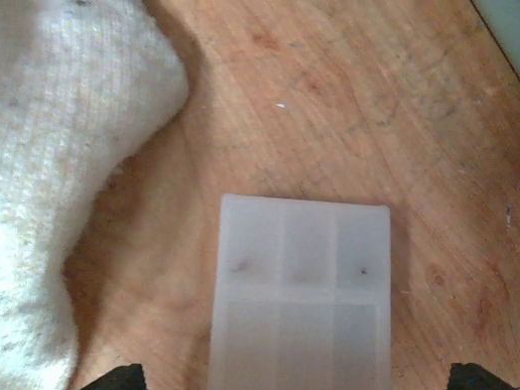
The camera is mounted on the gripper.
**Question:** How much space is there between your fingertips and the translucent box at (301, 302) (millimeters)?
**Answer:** 21 millimeters.

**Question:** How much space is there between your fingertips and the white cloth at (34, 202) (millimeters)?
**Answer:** 71 millimeters.

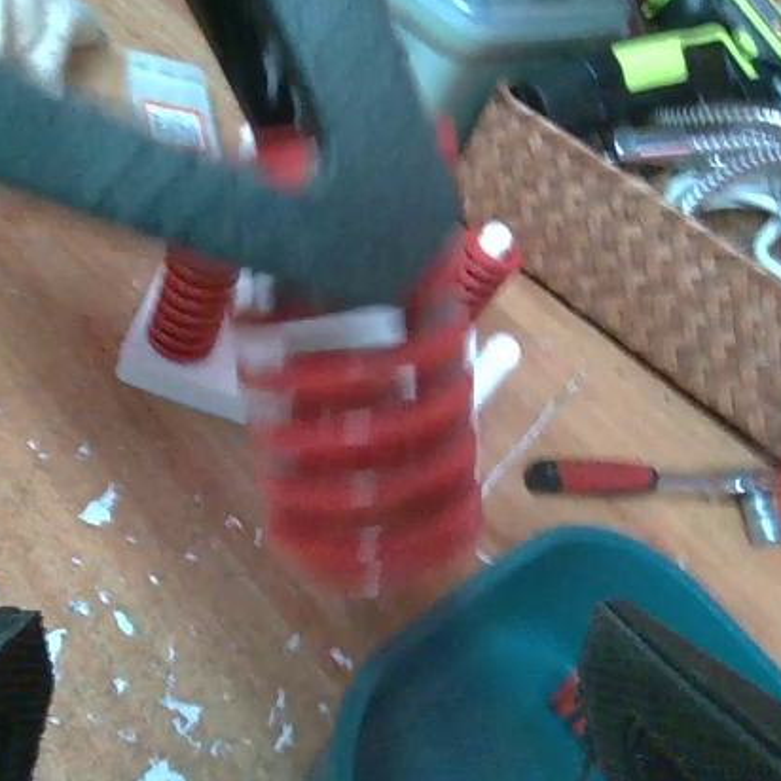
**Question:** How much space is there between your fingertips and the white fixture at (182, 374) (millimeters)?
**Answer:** 214 millimeters.

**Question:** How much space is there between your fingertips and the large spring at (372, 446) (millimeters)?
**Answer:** 34 millimeters.

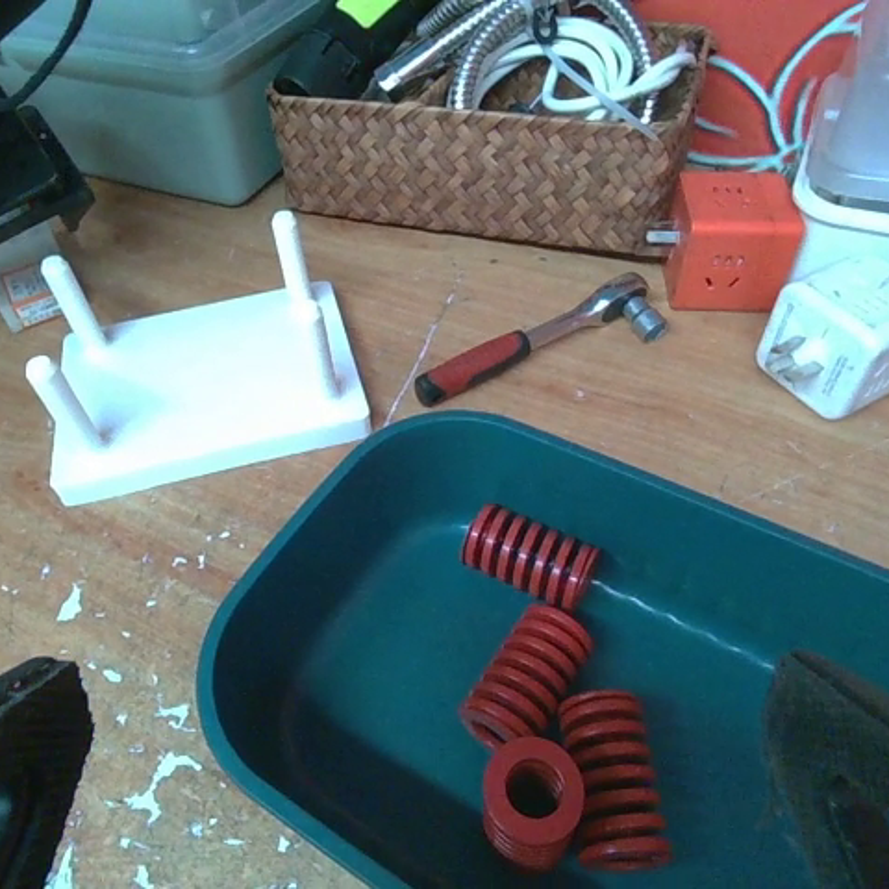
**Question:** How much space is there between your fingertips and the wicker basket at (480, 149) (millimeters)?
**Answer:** 394 millimeters.

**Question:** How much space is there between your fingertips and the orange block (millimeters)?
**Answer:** 363 millimeters.

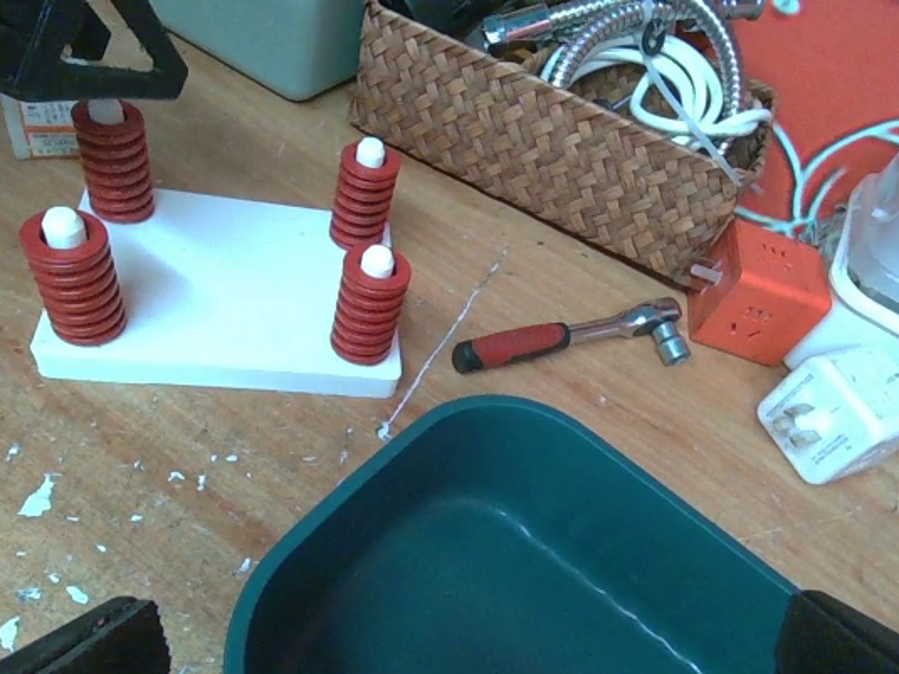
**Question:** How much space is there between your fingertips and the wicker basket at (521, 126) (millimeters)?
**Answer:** 364 millimeters.

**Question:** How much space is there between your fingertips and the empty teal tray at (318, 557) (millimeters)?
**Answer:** 137 millimeters.

